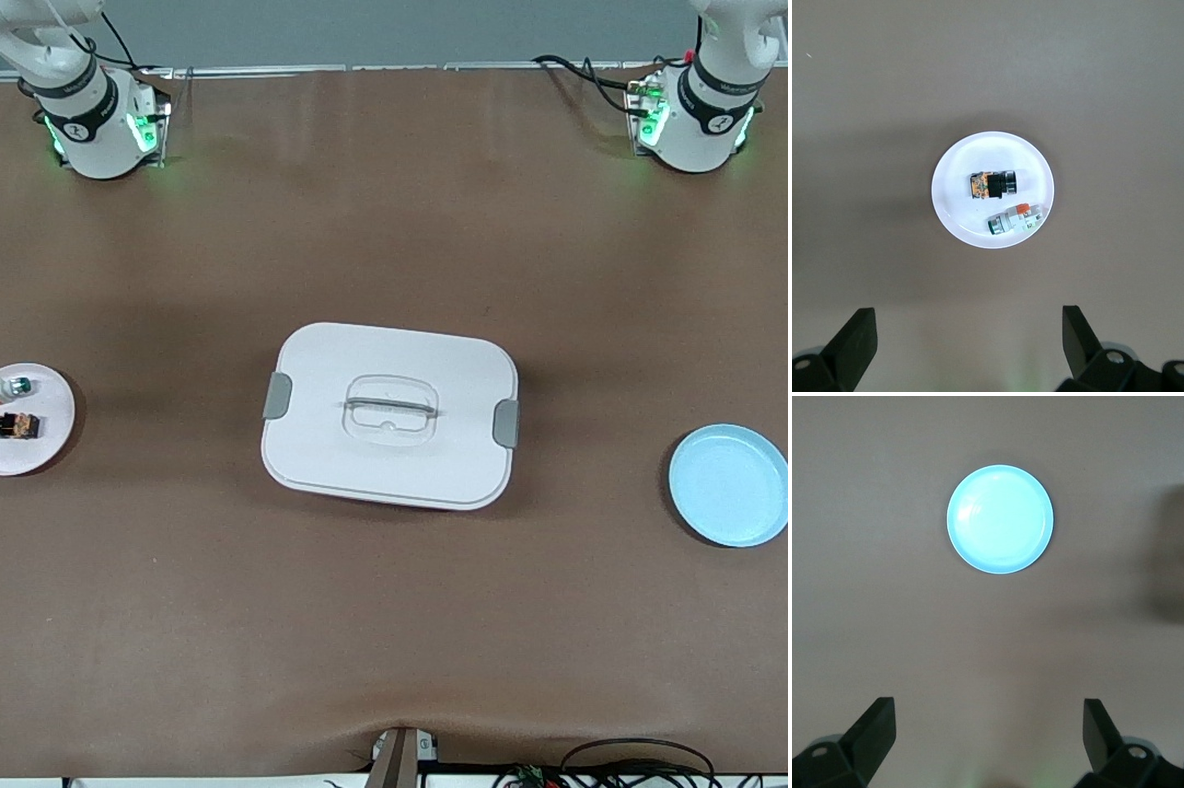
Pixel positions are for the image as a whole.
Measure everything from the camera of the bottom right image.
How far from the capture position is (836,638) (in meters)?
0.645

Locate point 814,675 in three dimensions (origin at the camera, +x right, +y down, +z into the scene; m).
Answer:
(-0.350, 0.169, 0.664)

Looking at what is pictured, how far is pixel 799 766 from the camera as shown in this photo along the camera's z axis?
0.103 m

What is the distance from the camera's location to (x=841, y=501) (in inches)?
23.40

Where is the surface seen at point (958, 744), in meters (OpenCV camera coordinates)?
(-0.062, 0.320, 0.668)

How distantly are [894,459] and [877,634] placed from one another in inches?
12.76

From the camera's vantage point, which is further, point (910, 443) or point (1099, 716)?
point (910, 443)

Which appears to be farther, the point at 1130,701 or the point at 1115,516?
the point at 1130,701

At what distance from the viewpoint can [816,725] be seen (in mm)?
687

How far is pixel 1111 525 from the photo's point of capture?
55.9 cm

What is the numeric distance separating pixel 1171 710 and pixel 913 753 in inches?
21.32

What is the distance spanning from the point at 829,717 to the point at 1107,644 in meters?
0.587

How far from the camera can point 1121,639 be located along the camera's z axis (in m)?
0.596

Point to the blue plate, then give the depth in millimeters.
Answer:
[1000, 519], 571 millimeters

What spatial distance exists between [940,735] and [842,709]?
0.210 m

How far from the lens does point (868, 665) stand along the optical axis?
65.0 centimetres

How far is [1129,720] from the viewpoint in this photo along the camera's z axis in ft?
2.051
